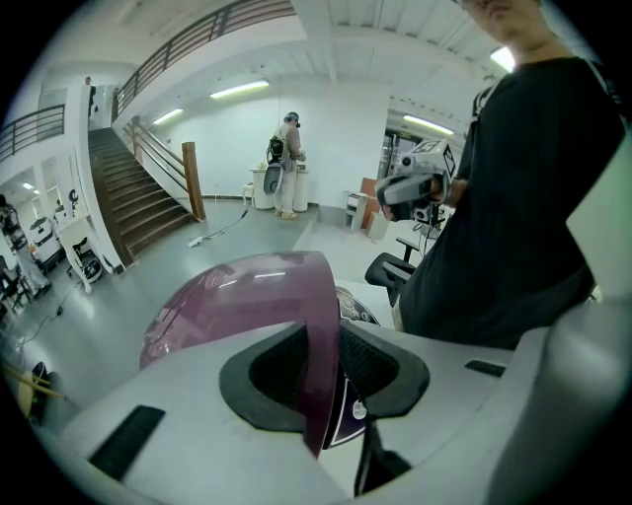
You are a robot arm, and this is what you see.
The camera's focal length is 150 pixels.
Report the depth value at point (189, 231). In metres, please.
1.78 meters

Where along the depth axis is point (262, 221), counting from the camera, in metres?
2.27 meters

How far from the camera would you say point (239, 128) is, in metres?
2.34 meters

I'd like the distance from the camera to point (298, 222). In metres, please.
2.37 meters

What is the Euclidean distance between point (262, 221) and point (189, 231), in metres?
1.14 meters

